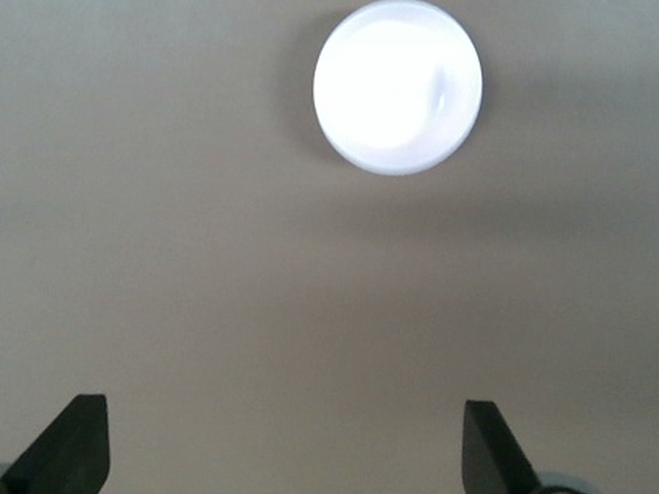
### What's the depth of the spot at pixel (466, 162) in this frame?
48.7 cm

### What distance is the spot at pixel (17, 278) from the camera at?
50.4 cm

### I want to know how far the spot at pixel (278, 480) is from the spot at pixel (17, 278).
29.7 cm

### What's the range from the camera to the spot at pixel (287, 472)?
57.6 cm

### Where along the depth axis is the spot at pixel (278, 480), counting from the camera?
57.9 cm

### Depth reading at the spot at pixel (500, 390)?
55.5 cm

### I want to know how far the spot at pixel (116, 435) is from the camera.
55.8 cm

### What's the depth of the spot at pixel (131, 242) in this frame?
49.7 cm

